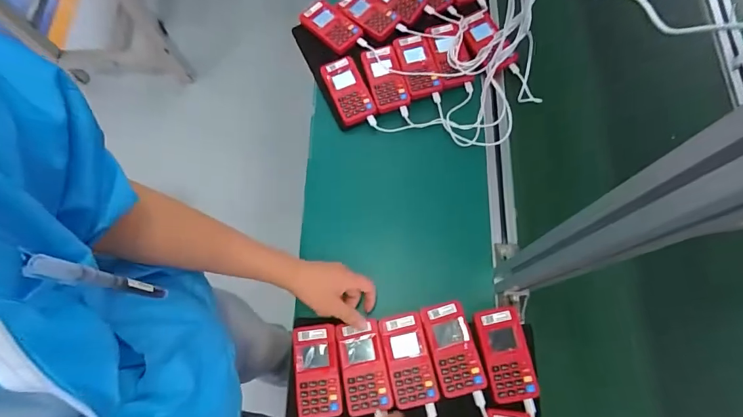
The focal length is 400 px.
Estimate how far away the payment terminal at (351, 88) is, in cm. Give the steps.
Edge pixels: (336, 60), (361, 123)
True span parallel to the image plane ≈ 11.9 cm
Span in pixels = √((361 - 336)² + (123 - 60)²) = 68 px
Depth = focal length × true span / span in pixels = 400 × 11.9 / 68 = 70.0 cm
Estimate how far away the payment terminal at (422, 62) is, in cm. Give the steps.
Edge pixels: (411, 35), (436, 103)
True span parallel to the image plane ≈ 12.7 cm
Span in pixels = √((436 - 411)² + (103 - 35)²) = 72 px
Depth = focal length × true span / span in pixels = 400 × 12.7 / 72 = 70.6 cm
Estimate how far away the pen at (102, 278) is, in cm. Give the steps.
Edge pixels: (23, 264), (165, 290)
True span parallel to the image plane ≈ 10.3 cm
Span in pixels = √((165 - 23)² + (290 - 264)²) = 144 px
Depth = focal length × true span / span in pixels = 400 × 10.3 / 144 = 28.6 cm
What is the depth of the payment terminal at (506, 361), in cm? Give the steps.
Edge pixels: (494, 308), (519, 402)
True span parallel to the image plane ≈ 13.6 cm
Span in pixels = √((519 - 494)² + (402 - 308)²) = 97 px
Depth = focal length × true span / span in pixels = 400 × 13.6 / 97 = 56.1 cm
